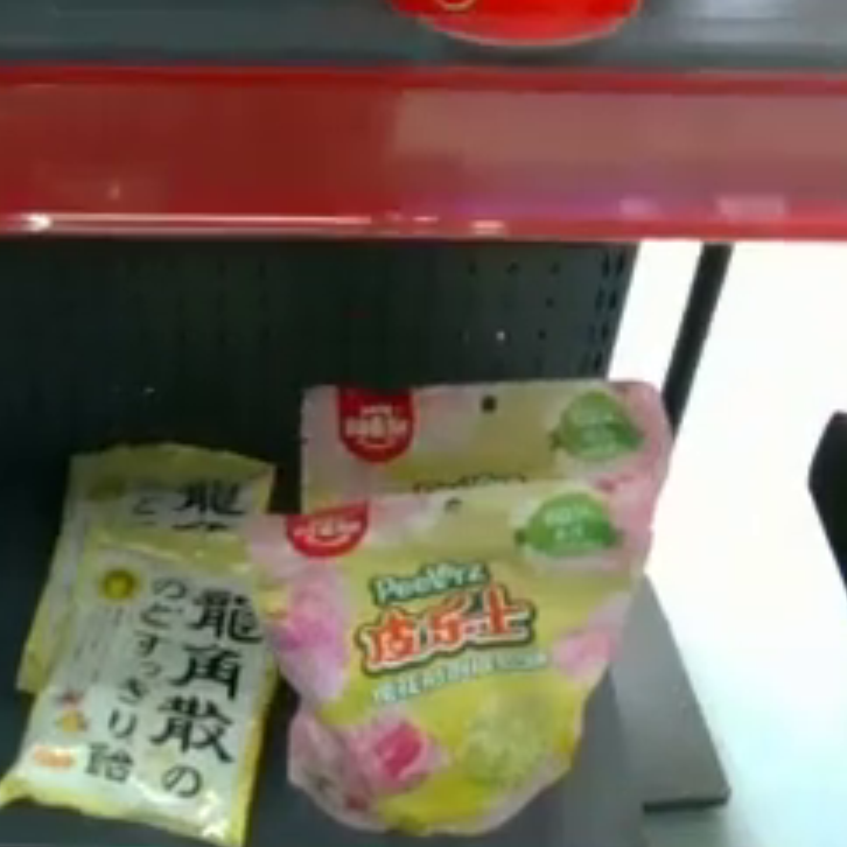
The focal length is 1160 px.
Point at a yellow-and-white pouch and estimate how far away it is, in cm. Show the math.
Location: (159, 687)
Endpoints: (59, 659), (268, 699)
Size in the image = √((268 − 59)² + (699 − 659)²) = 213 px
Actual size ≈ 11.8 cm
Distance = focal length × actual size / size in the image = 1160 × 11.8 / 213 = 64.3 cm
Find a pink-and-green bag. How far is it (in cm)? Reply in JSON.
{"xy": [474, 621], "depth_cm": 52.1}
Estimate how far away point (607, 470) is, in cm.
50.7
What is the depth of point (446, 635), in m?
0.52
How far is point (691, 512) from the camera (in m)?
1.47
